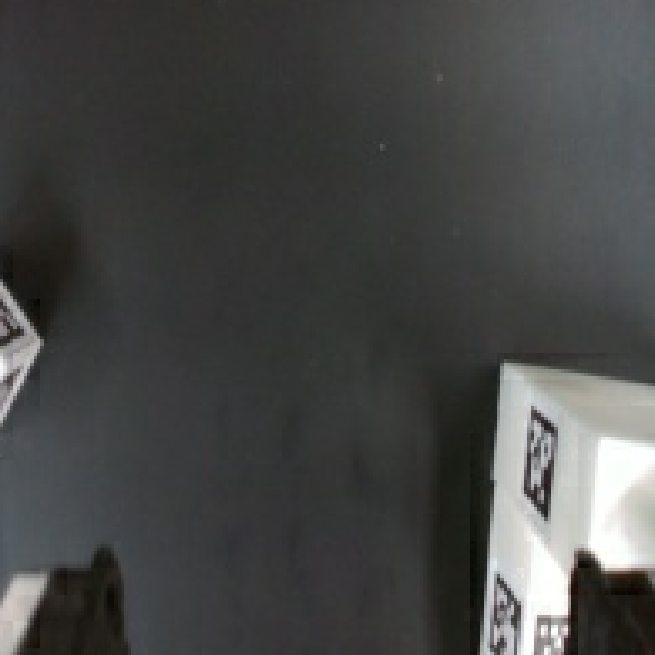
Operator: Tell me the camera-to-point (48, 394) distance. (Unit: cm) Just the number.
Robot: 21.9
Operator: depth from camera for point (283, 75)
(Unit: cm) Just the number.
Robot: 21.7
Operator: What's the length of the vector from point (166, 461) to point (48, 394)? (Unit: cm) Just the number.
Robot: 5.0
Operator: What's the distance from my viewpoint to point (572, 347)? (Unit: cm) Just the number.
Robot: 23.8
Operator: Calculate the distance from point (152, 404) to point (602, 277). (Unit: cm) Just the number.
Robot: 19.7
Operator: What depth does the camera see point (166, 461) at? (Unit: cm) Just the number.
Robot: 22.5
